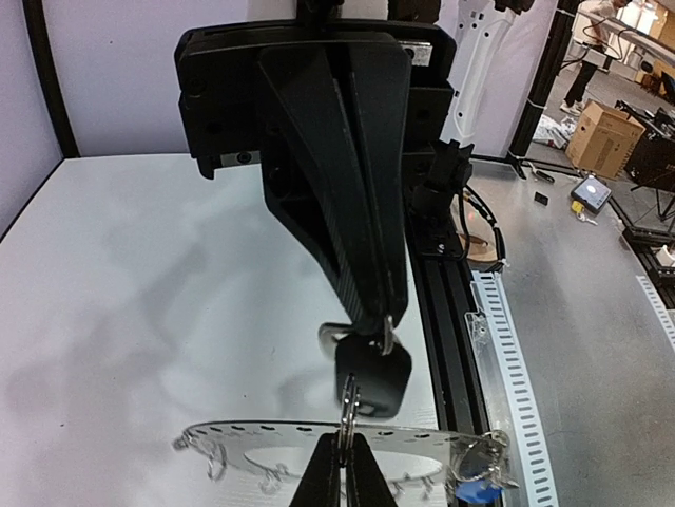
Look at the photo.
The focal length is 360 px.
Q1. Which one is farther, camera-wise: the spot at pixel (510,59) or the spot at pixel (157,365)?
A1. I think the spot at pixel (510,59).

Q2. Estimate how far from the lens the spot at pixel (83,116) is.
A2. Roughly 62.7 centimeters.

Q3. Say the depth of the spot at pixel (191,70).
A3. 9.6 centimeters.

